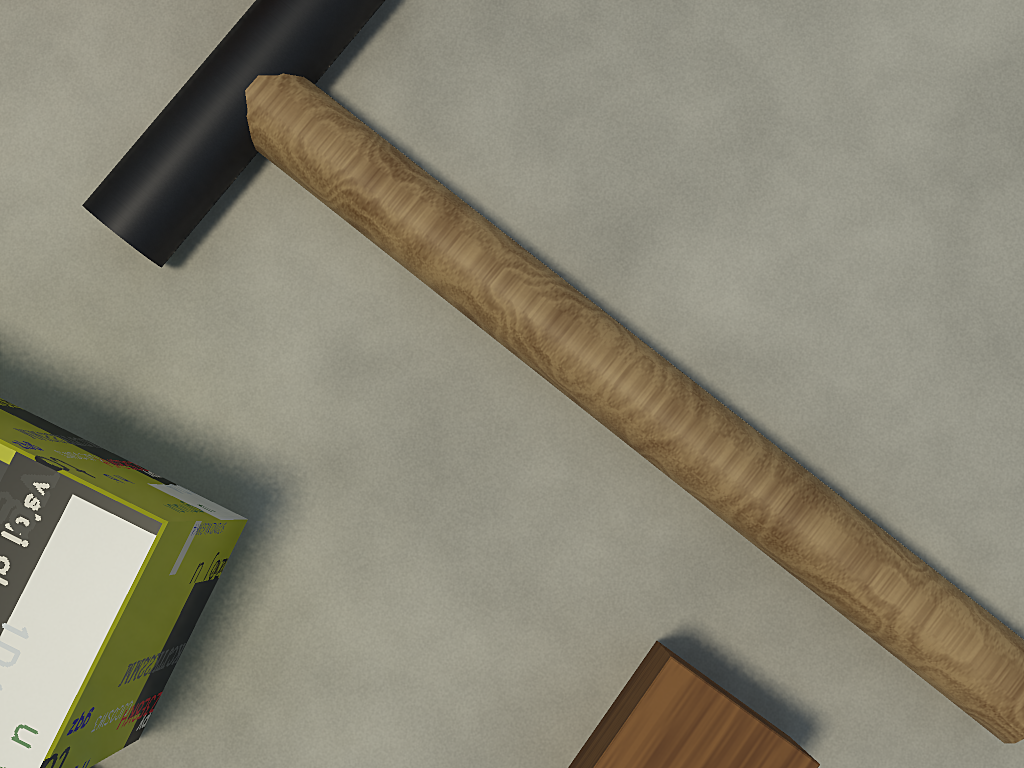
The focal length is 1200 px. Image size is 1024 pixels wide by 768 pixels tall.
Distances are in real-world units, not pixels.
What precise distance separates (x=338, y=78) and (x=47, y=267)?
101 mm

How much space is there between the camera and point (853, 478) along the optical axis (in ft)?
1.111

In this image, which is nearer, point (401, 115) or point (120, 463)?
point (120, 463)

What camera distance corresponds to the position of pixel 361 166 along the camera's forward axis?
12.81 inches

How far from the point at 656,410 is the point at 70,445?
6.08 inches

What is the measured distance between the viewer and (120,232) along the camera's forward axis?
32.4 centimetres

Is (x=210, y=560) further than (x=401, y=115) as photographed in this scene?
No

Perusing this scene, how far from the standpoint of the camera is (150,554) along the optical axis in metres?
0.267

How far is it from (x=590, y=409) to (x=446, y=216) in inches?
2.56

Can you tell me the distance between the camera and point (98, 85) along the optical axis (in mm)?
356

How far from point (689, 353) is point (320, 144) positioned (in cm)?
11.8

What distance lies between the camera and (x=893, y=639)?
31.4 cm

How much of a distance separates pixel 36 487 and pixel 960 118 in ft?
0.882

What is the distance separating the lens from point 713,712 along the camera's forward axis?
296mm

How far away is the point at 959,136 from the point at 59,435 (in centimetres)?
26.7

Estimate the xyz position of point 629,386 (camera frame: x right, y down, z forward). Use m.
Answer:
(0.031, 0.001, 0.317)

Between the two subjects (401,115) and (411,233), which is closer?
(411,233)

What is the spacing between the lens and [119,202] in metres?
0.325

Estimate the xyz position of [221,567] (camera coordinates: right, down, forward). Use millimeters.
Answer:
(-81, 51, 336)

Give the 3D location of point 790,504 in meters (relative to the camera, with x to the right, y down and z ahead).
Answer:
(0.073, 0.031, 0.313)

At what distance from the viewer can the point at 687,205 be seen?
34.8 centimetres
